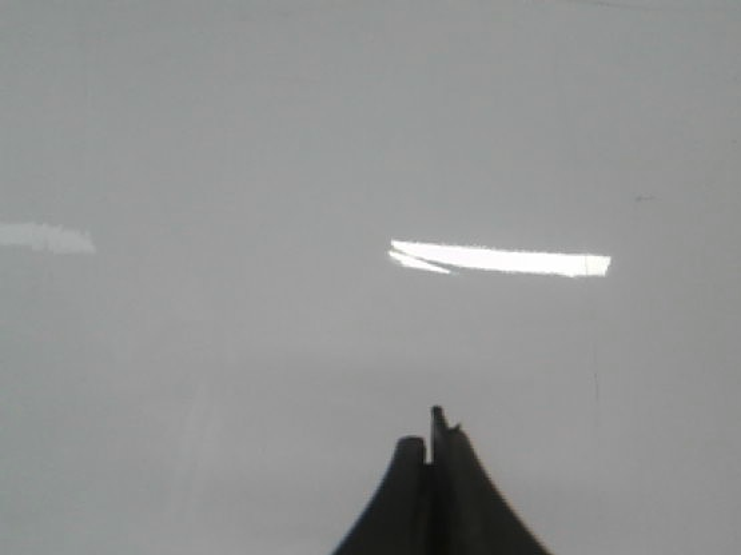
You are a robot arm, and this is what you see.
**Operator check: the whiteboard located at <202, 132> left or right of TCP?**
left

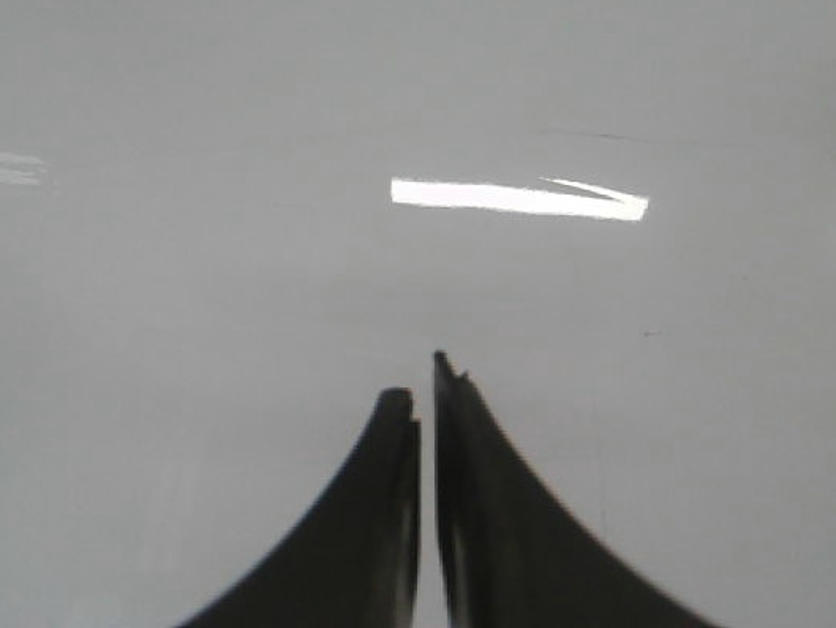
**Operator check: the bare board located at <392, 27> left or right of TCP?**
left

